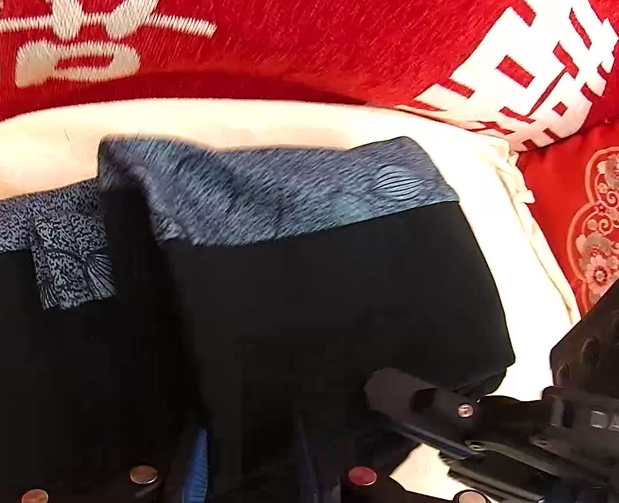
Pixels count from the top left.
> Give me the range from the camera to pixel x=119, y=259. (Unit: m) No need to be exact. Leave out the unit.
0.13
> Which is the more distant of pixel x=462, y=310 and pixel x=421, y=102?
pixel x=421, y=102
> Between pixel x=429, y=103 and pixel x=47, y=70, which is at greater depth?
pixel x=429, y=103
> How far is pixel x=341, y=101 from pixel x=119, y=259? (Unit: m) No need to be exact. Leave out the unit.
0.20
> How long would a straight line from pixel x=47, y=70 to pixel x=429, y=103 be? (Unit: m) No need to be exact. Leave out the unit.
0.28
